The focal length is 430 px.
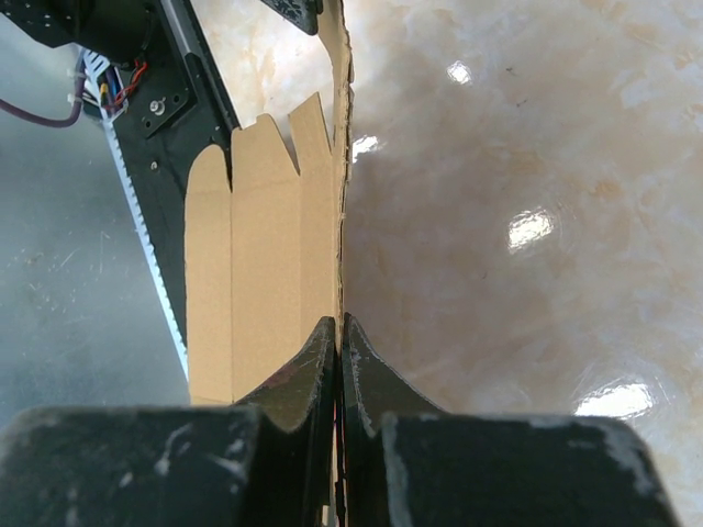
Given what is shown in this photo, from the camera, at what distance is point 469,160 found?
0.922 ft

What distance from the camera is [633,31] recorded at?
24.1 centimetres

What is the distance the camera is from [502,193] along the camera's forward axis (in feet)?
0.892

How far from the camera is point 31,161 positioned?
0.493m

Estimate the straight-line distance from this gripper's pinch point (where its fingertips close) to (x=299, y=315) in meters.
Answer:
0.152

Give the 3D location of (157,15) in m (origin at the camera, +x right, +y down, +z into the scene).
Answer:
(-0.178, -0.231, 0.392)

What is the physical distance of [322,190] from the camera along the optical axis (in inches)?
11.35

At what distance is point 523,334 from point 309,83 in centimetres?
24.2

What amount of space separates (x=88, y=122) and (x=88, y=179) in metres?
0.061

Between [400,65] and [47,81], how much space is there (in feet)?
1.393

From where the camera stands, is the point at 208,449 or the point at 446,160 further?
the point at 446,160

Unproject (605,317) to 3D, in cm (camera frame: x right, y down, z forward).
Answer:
(14.7, 2.9, 24.7)

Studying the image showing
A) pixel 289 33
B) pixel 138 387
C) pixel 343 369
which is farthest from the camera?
pixel 138 387

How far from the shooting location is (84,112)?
45.2 cm

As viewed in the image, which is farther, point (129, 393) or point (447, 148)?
point (129, 393)

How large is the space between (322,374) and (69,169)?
19.27 inches

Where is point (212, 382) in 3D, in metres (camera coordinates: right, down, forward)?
(-0.112, 0.093, 0.346)

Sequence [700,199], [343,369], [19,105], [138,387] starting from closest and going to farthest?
1. [343,369]
2. [700,199]
3. [138,387]
4. [19,105]

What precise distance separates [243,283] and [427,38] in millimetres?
219

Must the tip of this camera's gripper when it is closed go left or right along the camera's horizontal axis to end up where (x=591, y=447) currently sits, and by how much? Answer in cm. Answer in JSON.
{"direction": "right", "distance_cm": 2.2}

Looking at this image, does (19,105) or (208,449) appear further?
(19,105)

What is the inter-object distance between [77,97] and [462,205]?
0.421 m

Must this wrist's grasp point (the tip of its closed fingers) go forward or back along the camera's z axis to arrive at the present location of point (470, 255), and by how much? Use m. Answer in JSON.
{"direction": "forward", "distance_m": 0.132}

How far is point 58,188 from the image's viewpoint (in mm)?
469

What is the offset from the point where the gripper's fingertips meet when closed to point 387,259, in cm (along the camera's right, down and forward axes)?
(2.9, -2.5, 15.7)

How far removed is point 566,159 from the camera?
256mm

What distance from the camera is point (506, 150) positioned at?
0.271 metres
